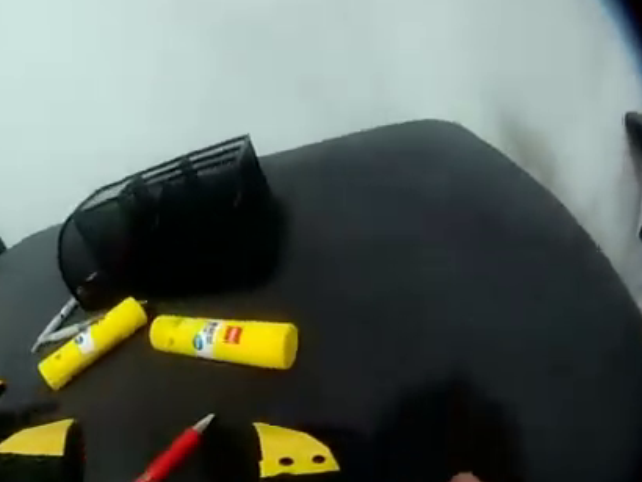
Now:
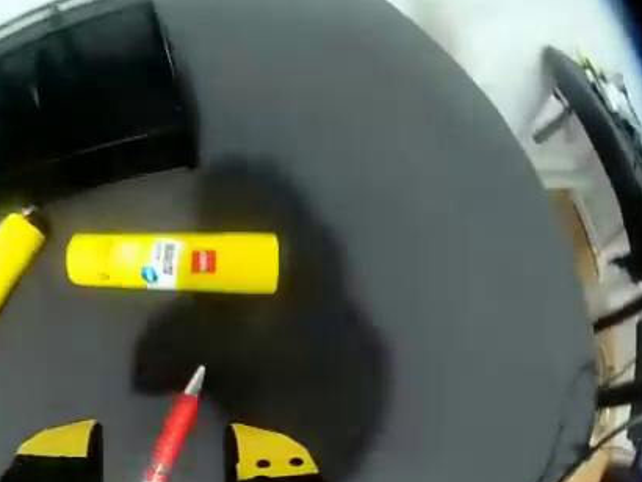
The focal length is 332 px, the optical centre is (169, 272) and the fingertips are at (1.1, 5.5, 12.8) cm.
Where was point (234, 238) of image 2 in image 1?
[259, 322]
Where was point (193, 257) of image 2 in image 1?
[226, 331]
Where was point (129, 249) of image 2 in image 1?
[189, 325]
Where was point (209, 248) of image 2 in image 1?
[238, 326]
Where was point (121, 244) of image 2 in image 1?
[186, 322]
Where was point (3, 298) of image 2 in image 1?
[107, 348]
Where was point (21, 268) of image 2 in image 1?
[126, 333]
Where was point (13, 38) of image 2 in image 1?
[155, 177]
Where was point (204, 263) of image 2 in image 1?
[232, 336]
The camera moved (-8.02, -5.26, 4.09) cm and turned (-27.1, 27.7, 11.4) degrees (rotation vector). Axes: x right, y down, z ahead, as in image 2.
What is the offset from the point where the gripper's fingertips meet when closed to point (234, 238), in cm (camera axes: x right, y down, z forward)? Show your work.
Same point in image 1: (259, 322)
Lens distortion: small
Corrected for the turn = (259, 322) rotated by (27.1, -27.7, -11.4) degrees = (85, 156)
Parallax in x = 85 - 234 = -149 px
Pixels from centre = 85 - 169 = -84 px
Depth = (focal length * move right - pixels from centre * move ahead) / parallax = (332 * (-8.02) - (-84) * 4.09) / (-149) = (-2662.64 - (-343.56)) / (-149) = -2319.08 / (-149) = 15.6 cm
Right of the camera = (x - centre x) * depth / focal length = (234 - 169) * 15.6 / 332 = 3.1 cm
Down from the camera = (y - centre y) * depth / focal length = (238 - 272) * 15.6 / 332 = -1.6 cm
Offset = (right, down, depth) - fingertips = (3.1, -1.6, 15.6) - (1.1, 5.5, 12.8) = (2.0, -7.1, 2.8) cm
Between the fingers? no
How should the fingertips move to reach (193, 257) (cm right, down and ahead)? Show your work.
Same point in image 1: (226, 331)
Lens distortion: small
Corrected for the turn = (226, 331) rotated by (27.1, -27.7, -11.4) degrees = (53, 171)
Parallax in x = 53 - 193 = -140 px
Pixels from centre = 53 - 169 = -116 px
Depth = (focal length * move right - pixels from centre * move ahead) / parallax = (332 * (-8.02) - (-116) * 4.09) / (-140) = (-2662.64 - (-474.44)) / (-140) = -2188.2 / (-140) = 15.6 cm
Right of the camera = (x - centre x) * depth / focal length = (193 - 169) * 15.6 / 332 = 1.1 cm
Down from the camera = (y - centre y) * depth / focal length = (257 - 272) * 15.6 / 332 = -0.7 cm
Offset = (right, down, depth) - fingertips = (1.1, -0.7, 15.6) - (1.1, 5.5, 12.8) = (0.0, -6.2, 2.8) cm
Between the fingers? no
